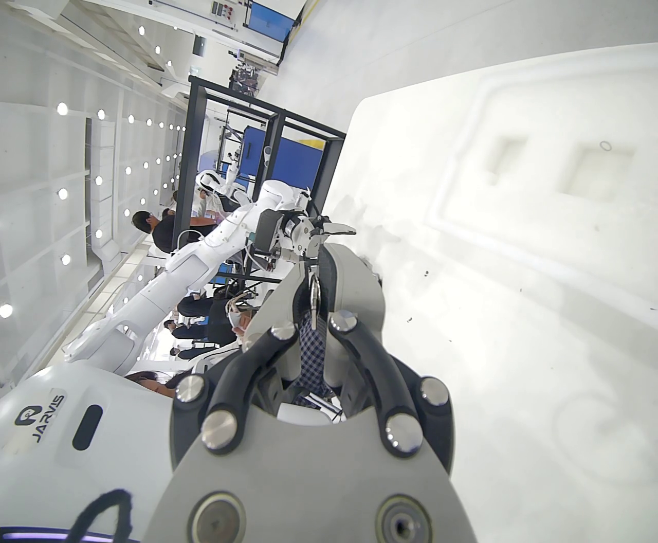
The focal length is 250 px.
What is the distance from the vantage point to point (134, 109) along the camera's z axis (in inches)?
187.17

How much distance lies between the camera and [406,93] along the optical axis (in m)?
0.49

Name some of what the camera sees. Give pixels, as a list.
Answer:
- key [313,294]

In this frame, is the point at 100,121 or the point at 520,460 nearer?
the point at 520,460

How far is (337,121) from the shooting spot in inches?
87.00

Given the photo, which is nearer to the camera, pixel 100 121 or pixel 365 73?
pixel 365 73

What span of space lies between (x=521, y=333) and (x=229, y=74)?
7100 mm

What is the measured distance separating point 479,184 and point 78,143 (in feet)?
17.80

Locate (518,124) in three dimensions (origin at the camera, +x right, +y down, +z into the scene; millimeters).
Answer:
(223, -156, 258)

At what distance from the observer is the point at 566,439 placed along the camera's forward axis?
0.672ft

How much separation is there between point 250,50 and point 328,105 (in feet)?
10.21

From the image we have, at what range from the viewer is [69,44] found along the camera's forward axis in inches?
111.79

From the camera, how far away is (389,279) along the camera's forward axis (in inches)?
18.52

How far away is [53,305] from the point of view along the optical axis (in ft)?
12.02

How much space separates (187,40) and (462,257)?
7364mm

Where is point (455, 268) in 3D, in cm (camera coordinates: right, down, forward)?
(19.2, 0.7, 34.7)

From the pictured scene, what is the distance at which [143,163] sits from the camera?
5408 millimetres

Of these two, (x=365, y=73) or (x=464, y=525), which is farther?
(x=365, y=73)
